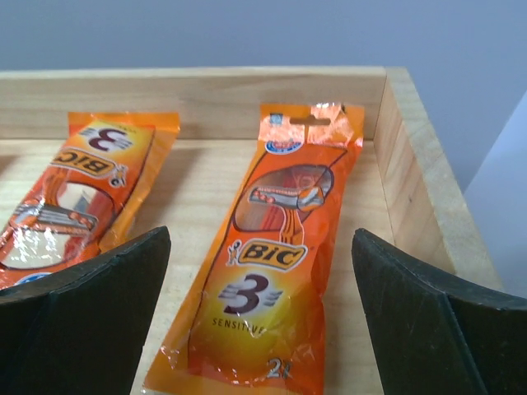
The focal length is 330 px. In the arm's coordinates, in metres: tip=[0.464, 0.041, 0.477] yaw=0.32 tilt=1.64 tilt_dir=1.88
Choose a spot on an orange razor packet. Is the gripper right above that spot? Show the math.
Orange razor packet: at (76, 214)
Where the gripper would land: (259, 247)
Offset right in the picture ≈ -0.095 m
Offset up in the picture ≈ 0.018 m
Picture right, in the arm's axes = (cos(yaw), sin(yaw)) = (cos(0.32), sin(0.32)) = (0.949, 0.315)
Picture up, in the arm's axes = (-sin(yaw), cos(yaw)) = (-0.315, 0.949)
Move = offset right × picture right + offset up × picture up = -0.095 × (0.949, 0.315) + 0.018 × (-0.315, 0.949) = (-0.096, -0.013) m
Goal = tip + move = (0.464, 0.041) + (-0.096, -0.013) = (0.368, 0.028) m
Distance to move = √((-0.096)² + (-0.013)²) = 0.097 m
Lined up (within 0.02 m)? 0.097 ≥ 0.02, so no
